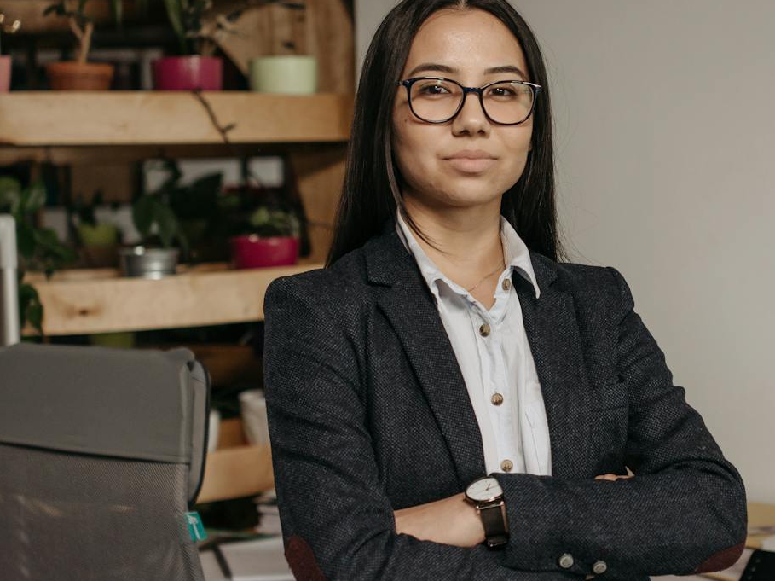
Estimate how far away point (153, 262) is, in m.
3.04
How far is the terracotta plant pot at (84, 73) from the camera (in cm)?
305.5
